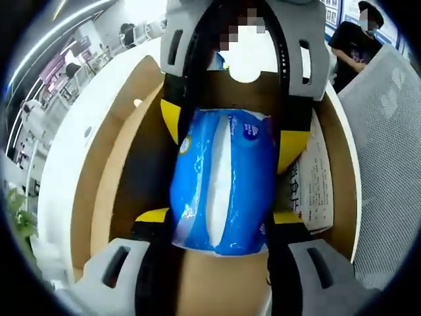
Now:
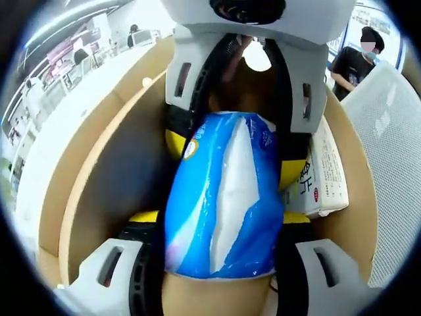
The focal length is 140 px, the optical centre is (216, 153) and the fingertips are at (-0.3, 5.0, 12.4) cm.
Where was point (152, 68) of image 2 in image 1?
[141, 88]
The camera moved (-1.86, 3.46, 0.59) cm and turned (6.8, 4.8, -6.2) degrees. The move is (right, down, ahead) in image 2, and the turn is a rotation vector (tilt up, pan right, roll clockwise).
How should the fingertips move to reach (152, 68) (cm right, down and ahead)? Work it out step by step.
Match in image 1: (141, 88)
Lens distortion: too large to triangulate
Estimated depth ≈ 14.6 cm
Right of the camera ≈ -8.5 cm
Down from the camera ≈ -11.3 cm
Offset = (right, down, depth) - fingertips = (-8.5, -11.3, 14.6) - (-0.3, 5.0, 12.4) = (-8.2, -16.3, 2.2) cm
Would the fingertips close on that exact spot? no
